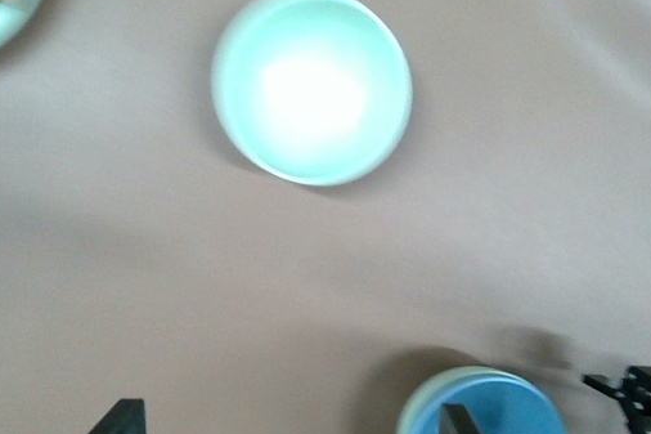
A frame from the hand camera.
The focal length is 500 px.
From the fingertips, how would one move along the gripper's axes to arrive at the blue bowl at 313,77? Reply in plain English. Approximately 0.0 inches to the right, 6.7 inches up and 9.8 inches forward.
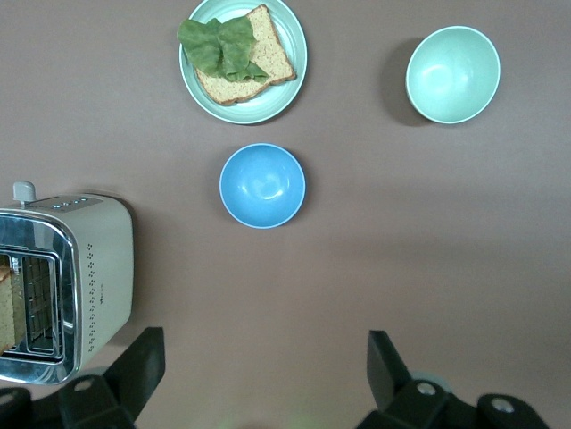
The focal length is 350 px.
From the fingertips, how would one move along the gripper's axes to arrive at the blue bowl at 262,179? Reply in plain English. Approximately 1.3 inches to the left, 3.6 inches up and 17.0 inches forward.
